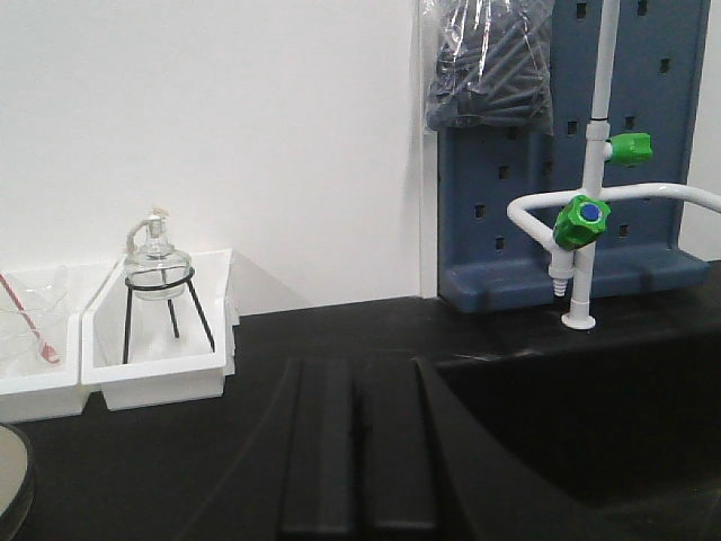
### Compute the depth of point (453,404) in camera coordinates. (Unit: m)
0.098m

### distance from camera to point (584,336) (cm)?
75.8cm

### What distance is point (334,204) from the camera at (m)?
0.832m

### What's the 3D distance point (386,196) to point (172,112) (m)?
0.320m

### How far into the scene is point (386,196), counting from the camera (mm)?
840mm

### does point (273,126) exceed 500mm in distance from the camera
yes

